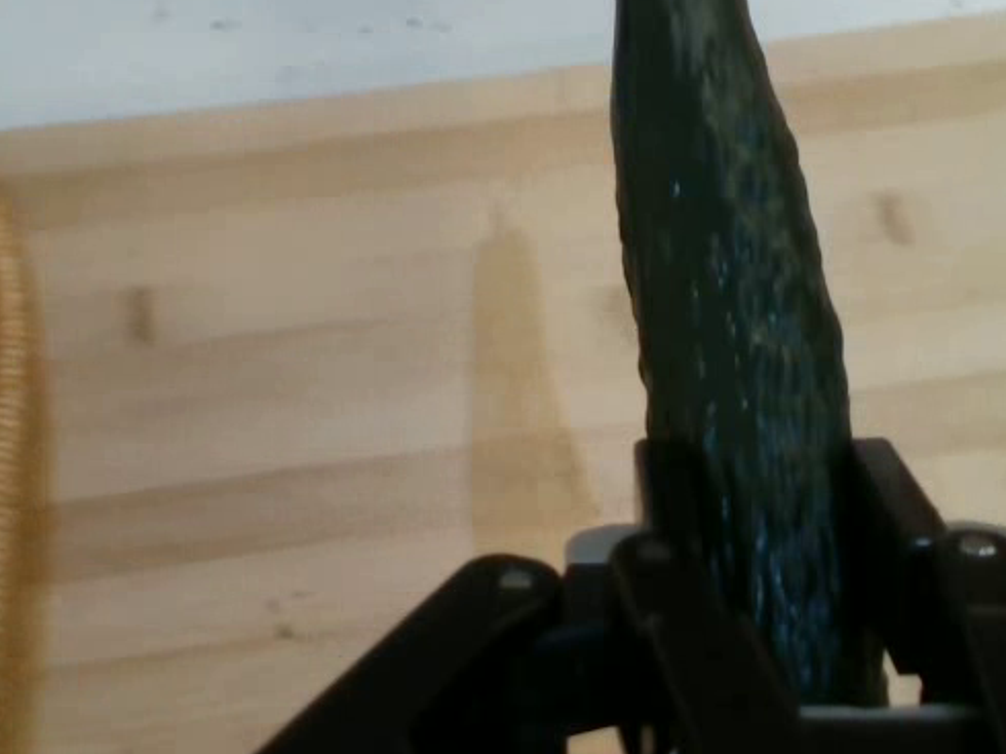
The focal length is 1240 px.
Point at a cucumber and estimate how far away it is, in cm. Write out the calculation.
Pixel: (740, 337)
Edge pixels: (624, 271), (817, 244)
Size in pixels = sqrt((817 - 624)^2 + (271 - 244)^2) = 195 px
True size ≈ 2.9 cm
Distance = focal length * true size / size in pixels = 1240 * 2.9 / 195 = 18.4 cm
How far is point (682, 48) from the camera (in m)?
0.184
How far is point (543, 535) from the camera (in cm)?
37.1
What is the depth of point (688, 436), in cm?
17.2
